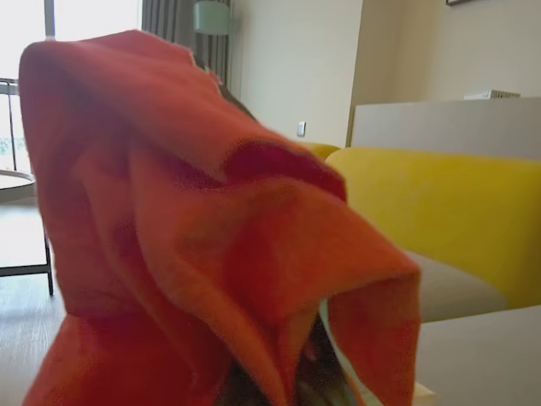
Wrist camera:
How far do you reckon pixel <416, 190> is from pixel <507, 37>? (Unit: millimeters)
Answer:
903 mm
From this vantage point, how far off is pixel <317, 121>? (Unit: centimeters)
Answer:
Pixel <317, 121> sits about 240.9 cm away.
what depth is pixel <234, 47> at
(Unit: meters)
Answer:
3.450 m.
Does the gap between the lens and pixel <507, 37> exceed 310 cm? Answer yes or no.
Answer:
no
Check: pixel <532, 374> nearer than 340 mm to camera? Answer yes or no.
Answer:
no
